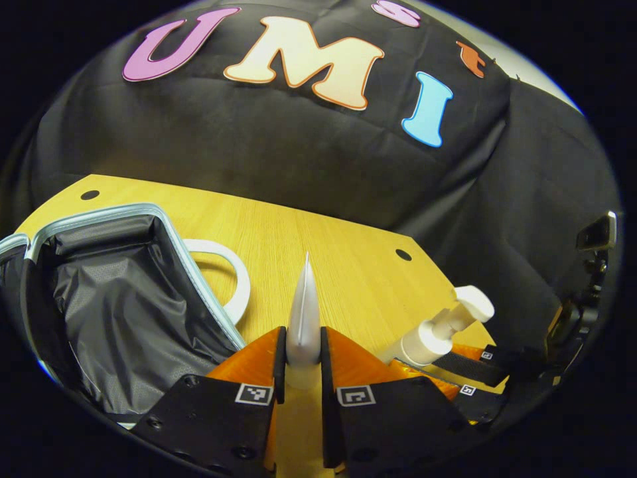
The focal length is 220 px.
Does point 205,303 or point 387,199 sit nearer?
point 205,303

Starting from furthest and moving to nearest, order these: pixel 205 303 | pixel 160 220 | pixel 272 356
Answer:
pixel 160 220, pixel 205 303, pixel 272 356

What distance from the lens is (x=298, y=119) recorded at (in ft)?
1.36

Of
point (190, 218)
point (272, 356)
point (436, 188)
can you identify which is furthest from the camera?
point (436, 188)

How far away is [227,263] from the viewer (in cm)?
30.1

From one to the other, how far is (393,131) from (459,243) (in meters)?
0.57

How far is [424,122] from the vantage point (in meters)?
0.45

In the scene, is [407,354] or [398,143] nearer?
[407,354]

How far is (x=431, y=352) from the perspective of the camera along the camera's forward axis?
4.78 inches

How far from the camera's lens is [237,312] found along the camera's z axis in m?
0.20

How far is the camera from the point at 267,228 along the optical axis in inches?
17.05

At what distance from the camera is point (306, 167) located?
1.632ft

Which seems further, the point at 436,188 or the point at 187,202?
the point at 436,188

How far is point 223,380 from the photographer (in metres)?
0.07

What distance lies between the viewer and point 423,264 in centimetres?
56.8

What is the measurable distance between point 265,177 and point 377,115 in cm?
33.7

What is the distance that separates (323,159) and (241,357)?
499mm

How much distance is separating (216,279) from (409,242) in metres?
0.61

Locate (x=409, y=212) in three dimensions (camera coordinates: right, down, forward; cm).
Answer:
(29.6, -9.7, 63.9)

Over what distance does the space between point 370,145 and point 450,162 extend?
11.51 inches

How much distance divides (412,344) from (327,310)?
0.572ft

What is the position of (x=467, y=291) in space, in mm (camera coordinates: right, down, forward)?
(98, 38, 110)

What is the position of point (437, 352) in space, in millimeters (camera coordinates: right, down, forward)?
(92, 97, 121)
